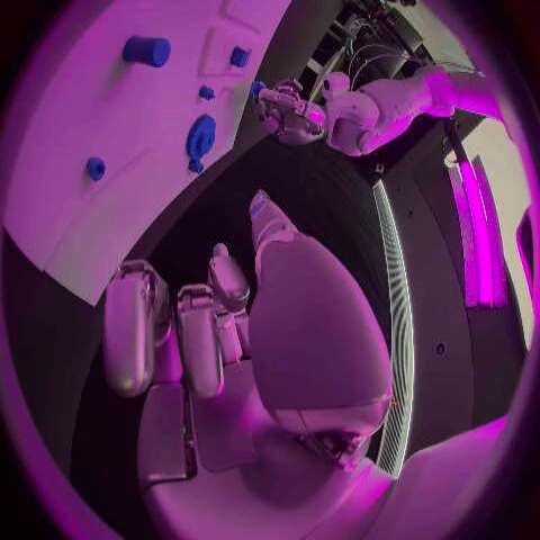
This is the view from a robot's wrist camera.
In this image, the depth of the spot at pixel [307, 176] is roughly 114 centimetres.
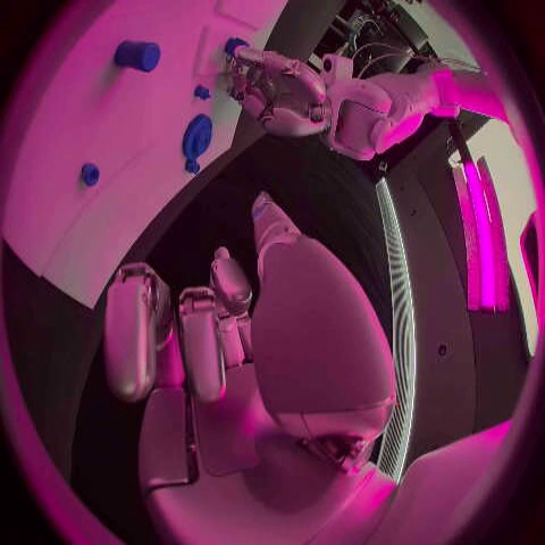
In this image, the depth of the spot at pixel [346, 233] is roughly 110 centimetres.
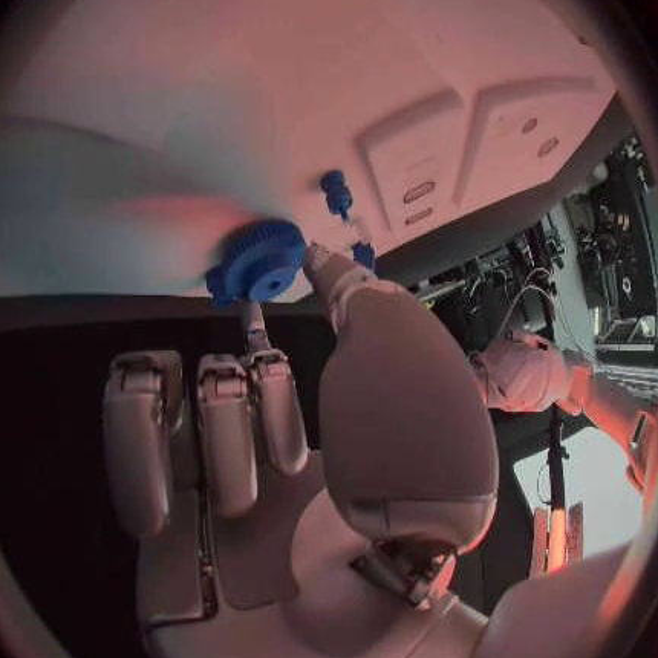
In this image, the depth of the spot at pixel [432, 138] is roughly 8 centimetres.
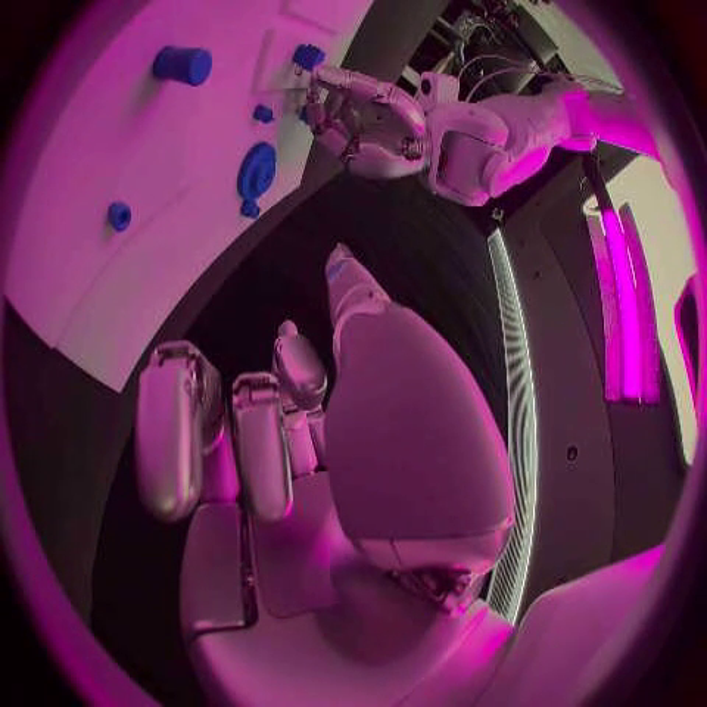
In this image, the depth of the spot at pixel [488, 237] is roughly 187 centimetres.
